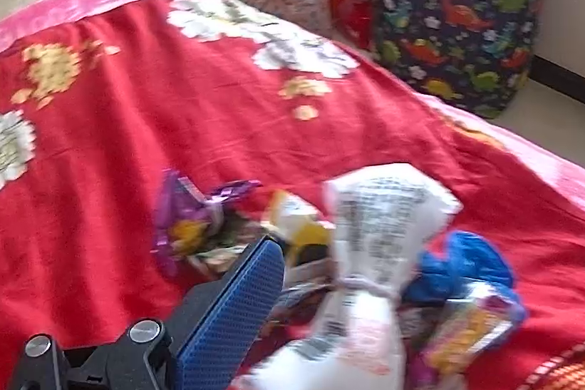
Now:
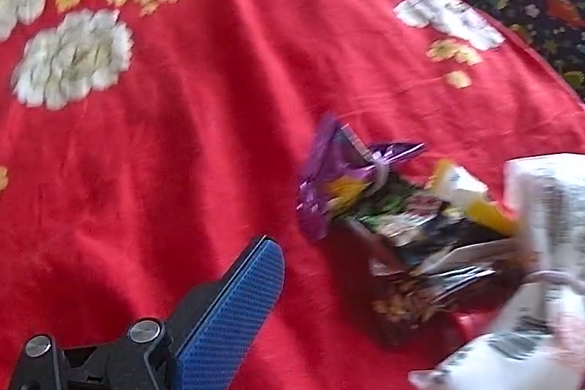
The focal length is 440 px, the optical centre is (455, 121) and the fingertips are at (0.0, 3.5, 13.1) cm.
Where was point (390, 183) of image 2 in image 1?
[229, 220]
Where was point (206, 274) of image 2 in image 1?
[90, 316]
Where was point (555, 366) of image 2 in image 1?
[343, 365]
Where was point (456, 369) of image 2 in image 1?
[263, 372]
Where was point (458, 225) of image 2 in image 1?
[289, 248]
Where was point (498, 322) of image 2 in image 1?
[312, 330]
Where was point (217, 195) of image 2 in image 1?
[96, 252]
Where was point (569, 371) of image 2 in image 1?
[358, 369]
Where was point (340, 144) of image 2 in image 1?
[181, 194]
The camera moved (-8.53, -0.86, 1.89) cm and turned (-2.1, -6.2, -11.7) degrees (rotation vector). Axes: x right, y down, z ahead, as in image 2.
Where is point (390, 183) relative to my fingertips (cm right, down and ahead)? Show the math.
Match in image 1: (229, 220)
Lens distortion: too large to triangulate
Depth ≈ 23.3 cm
Right of the camera = (x − centre x) × depth / focal length = (390 − 455) × 23.3 / 440 = -3.4 cm
Down from the camera = (y − centre y) × depth / focal length = (183 − 121) × 23.3 / 440 = 3.3 cm
From the fingertips = (right, down, depth) − fingertips = (-3.4, 3.3, 23.3) − (0.0, 3.5, 13.1) = (-3.4, -0.2, 10.2) cm
Between the fingers? no
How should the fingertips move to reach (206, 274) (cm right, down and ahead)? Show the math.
Match in image 1: (90, 316)
Lens distortion: too large to triangulate
Depth ≈ 16.2 cm
Right of the camera ≈ -10.9 cm
Down from the camera ≈ 6.7 cm
From the fingertips = (right, down, depth) − fingertips = (-10.9, 6.7, 16.2) − (0.0, 3.5, 13.1) = (-10.9, 3.2, 3.1) cm
Between the fingers? no
